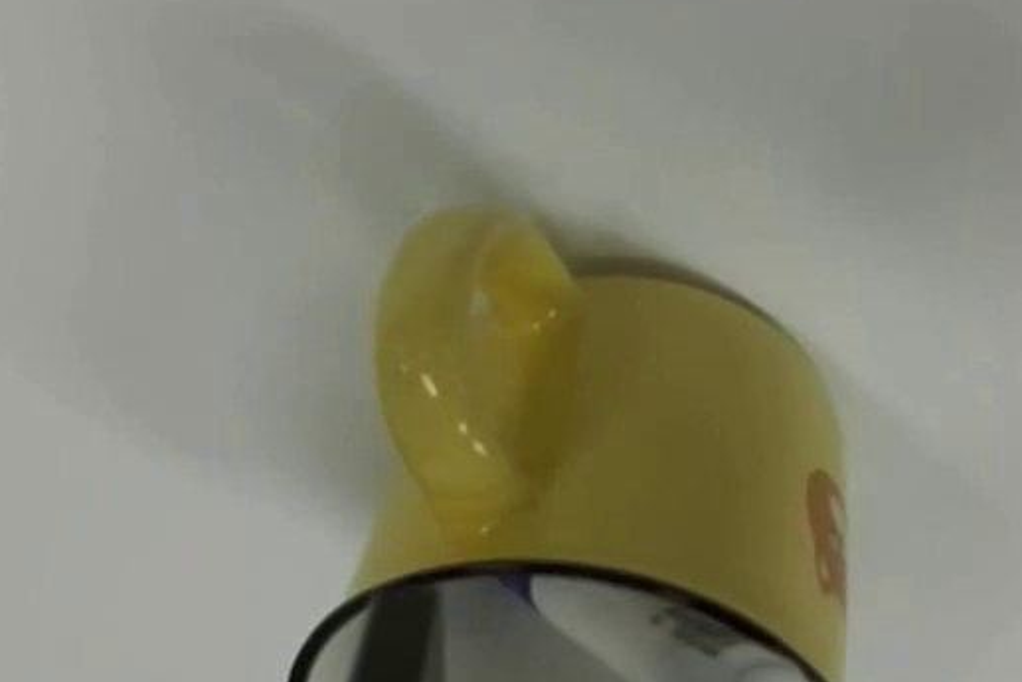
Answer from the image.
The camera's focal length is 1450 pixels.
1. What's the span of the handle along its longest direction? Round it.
5 cm.
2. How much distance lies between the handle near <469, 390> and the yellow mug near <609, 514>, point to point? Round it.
3 cm.
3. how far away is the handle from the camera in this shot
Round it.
22 cm.
